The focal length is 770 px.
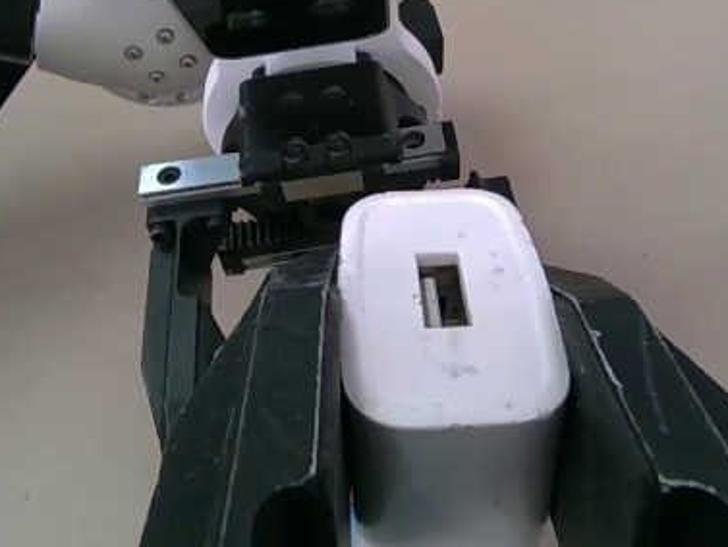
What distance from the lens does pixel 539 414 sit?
0.07m

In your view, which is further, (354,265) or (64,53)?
(64,53)

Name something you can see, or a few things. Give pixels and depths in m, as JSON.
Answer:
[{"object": "white charger", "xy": [441, 381], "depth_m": 0.073}]

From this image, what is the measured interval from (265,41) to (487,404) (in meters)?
0.12

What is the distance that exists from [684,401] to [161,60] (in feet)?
0.71

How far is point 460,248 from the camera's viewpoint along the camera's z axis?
0.08 m

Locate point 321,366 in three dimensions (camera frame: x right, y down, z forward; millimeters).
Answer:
(-4, 8, 68)

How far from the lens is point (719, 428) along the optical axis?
2.55 inches

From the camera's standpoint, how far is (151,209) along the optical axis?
18.0cm

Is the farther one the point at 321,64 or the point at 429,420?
the point at 321,64

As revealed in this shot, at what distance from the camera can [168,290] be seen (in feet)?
0.57

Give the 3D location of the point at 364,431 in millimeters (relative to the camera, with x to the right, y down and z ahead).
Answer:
(0, 15, 73)

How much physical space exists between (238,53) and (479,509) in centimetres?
12.4

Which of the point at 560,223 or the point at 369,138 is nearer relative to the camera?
the point at 369,138

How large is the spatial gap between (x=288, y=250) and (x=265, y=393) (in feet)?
0.42

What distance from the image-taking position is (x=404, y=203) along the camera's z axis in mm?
90

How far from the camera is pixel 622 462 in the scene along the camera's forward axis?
64mm

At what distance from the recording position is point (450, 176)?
0.18 m
